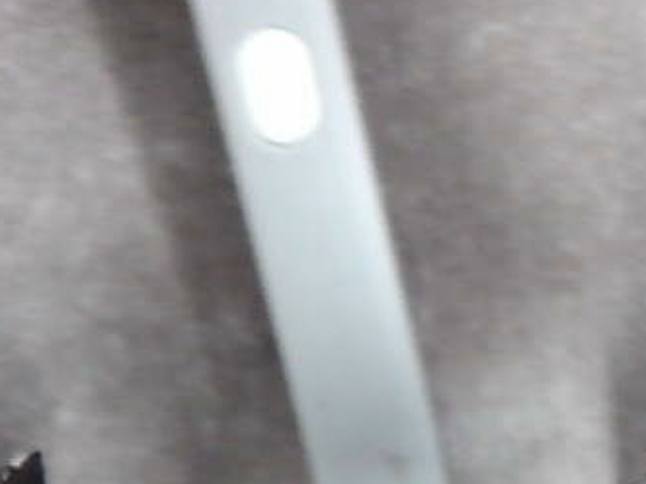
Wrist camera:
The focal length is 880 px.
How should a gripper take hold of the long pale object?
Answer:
Close the jaws gently across its narrow width, on the plain part away from the white oval.
Checking: how far is pixel (383, 166) from my camera right now?
Answer:
roughly 144mm
distance pixel (383, 166) and the spot @ (328, 283)
Answer:
roughly 26mm
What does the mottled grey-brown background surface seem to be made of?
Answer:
Fabric or carpet, perhaps
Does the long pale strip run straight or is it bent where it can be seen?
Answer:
It runs straight, with no bend in the part that can be seen.
The spot @ (328, 283) is less than 80mm from camera, true? Answer yes or no.
Answer:
no
